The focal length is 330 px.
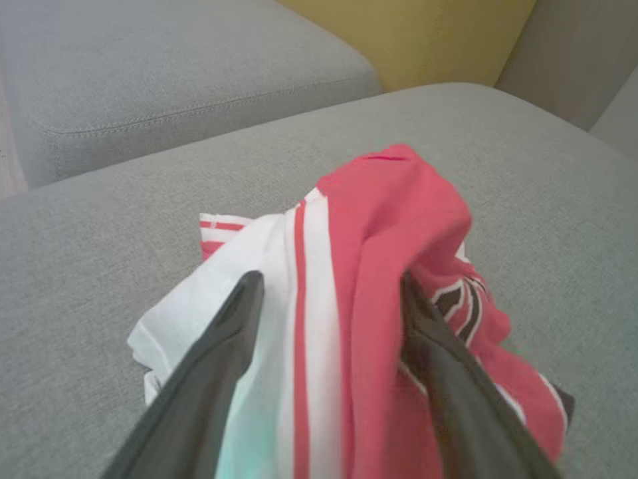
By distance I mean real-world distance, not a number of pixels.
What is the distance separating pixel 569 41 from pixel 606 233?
23.54 inches

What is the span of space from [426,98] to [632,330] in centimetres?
37.1

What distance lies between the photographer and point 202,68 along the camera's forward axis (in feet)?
1.603

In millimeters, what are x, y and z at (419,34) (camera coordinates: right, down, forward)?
(177, -360, 577)

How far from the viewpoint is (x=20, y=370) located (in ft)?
0.505

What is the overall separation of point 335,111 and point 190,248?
27.0cm

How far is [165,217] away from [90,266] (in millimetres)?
58

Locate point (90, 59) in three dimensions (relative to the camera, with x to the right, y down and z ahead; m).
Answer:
(-0.325, -0.257, 0.467)

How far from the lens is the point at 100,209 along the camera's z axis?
9.56 inches

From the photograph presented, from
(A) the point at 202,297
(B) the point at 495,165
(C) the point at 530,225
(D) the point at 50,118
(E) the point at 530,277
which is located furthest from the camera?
(D) the point at 50,118

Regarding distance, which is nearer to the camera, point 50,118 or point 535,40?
point 50,118

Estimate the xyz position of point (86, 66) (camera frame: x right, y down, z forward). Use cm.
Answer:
(-32.3, -24.0, 45.5)

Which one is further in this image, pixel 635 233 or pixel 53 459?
pixel 635 233

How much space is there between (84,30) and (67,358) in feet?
1.992

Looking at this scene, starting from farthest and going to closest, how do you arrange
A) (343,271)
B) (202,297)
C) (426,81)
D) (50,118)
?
(426,81), (50,118), (202,297), (343,271)

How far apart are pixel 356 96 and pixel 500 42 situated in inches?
13.64

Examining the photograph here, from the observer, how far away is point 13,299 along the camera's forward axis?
18.2 cm

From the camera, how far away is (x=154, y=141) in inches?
16.49

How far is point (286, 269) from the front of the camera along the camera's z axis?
0.361ft

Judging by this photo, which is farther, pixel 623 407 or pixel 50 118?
pixel 50 118

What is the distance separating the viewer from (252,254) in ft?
0.405

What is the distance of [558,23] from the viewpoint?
2.145 feet

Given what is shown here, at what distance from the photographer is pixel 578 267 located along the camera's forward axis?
257 mm
